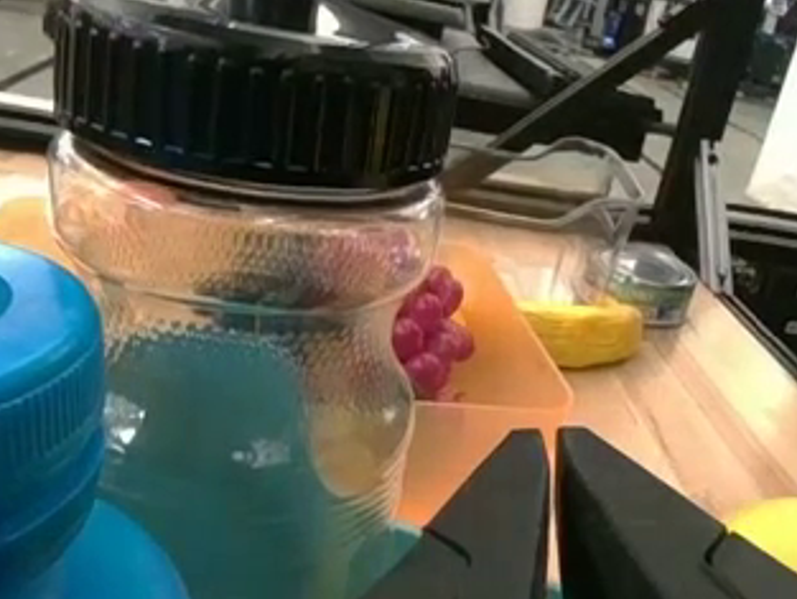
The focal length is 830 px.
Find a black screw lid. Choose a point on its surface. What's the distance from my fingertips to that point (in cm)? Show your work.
Where the fingertips would meet: at (554, 458), depth ≈ 11.0 cm
Black screw lid: at (230, 77), depth ≈ 11.8 cm
Forward = object depth - fingertip depth = 11.8 - 11.0 = 0.8 cm
Right of the fingertips ≈ -4.6 cm
Down from the fingertips ≈ -5.3 cm
Straight-line distance = sqrt(forward^2 + right^2 + down^2) = sqrt(0.8^2 + (-4.6)^2 + (-5.3)^2) = 7.1 cm
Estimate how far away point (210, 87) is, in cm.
11.8
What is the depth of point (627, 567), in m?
0.074
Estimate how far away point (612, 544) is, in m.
0.078
